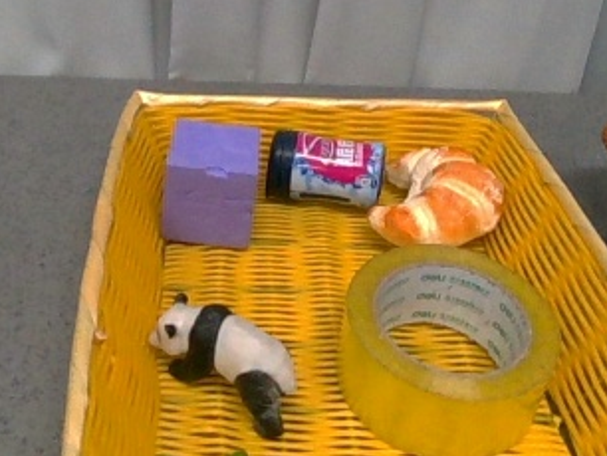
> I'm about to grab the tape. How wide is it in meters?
~0.099 m
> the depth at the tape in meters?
~0.377 m
